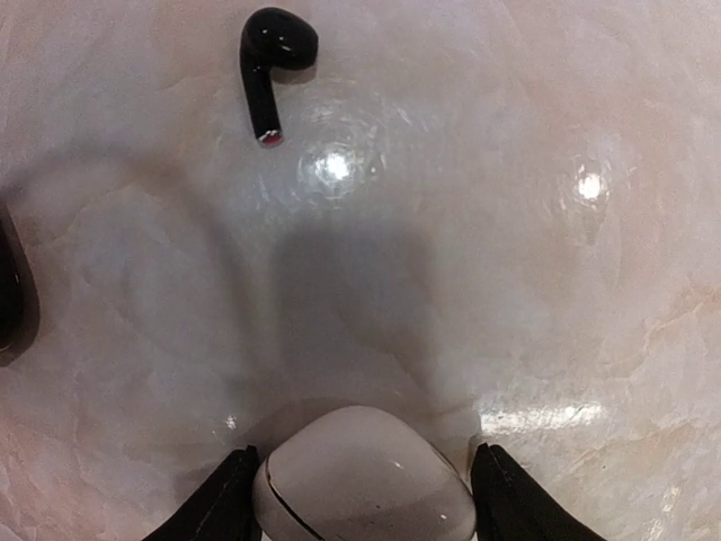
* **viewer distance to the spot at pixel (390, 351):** 95 mm.
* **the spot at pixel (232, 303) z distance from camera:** 92 mm.
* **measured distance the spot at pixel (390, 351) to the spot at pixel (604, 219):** 68 mm.
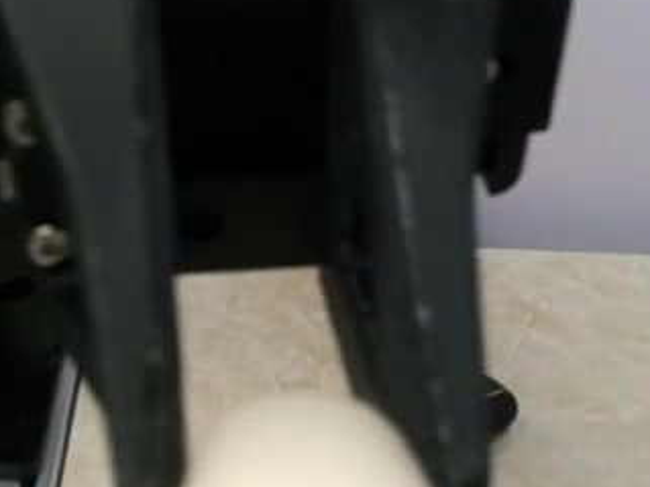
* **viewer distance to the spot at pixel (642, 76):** 796 mm.
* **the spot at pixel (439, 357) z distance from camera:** 95 mm.
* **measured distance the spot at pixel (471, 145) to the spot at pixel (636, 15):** 715 mm.
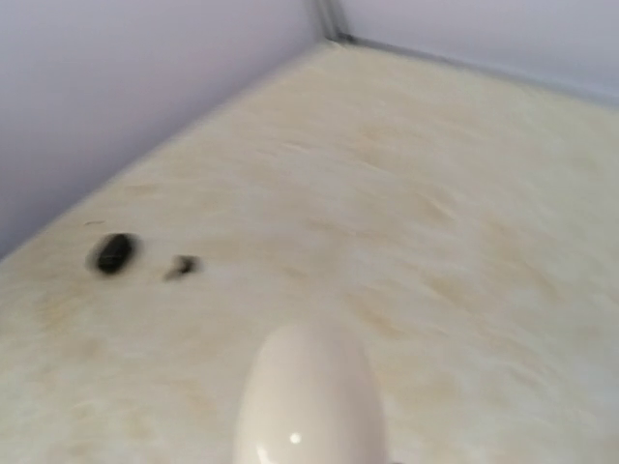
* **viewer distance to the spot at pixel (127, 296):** 488 mm.
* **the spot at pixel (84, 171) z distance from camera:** 731 mm.
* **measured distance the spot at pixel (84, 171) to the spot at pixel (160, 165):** 145 mm.
